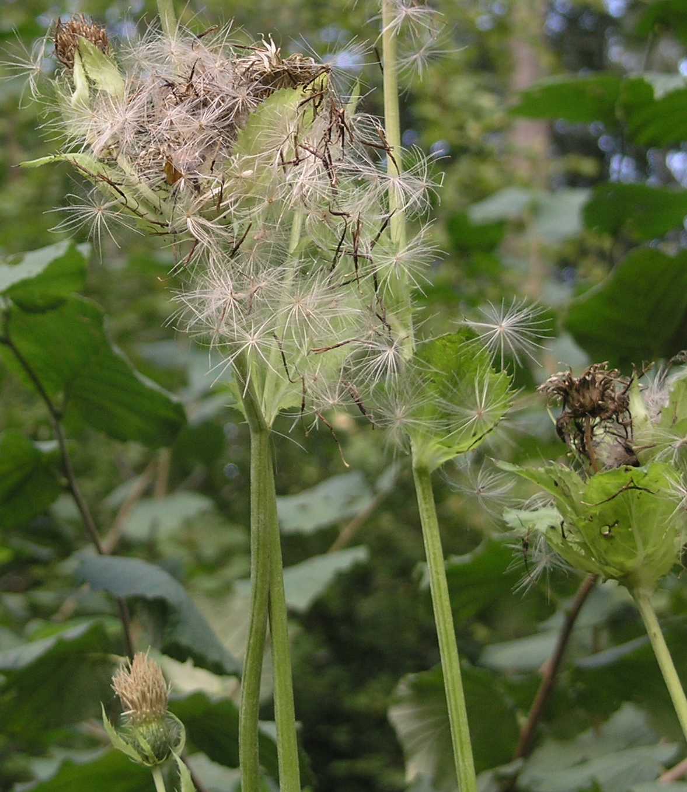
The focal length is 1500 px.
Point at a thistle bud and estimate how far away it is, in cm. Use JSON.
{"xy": [145, 714], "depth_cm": 35.8}
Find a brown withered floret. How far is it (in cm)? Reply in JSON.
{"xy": [593, 411], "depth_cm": 36.6}
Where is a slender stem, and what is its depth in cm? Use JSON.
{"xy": [553, 668], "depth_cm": 52.7}
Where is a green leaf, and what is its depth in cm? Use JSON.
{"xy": [173, 600], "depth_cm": 52.0}
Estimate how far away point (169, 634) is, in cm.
52.2
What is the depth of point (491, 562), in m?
0.524
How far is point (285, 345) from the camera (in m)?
0.371
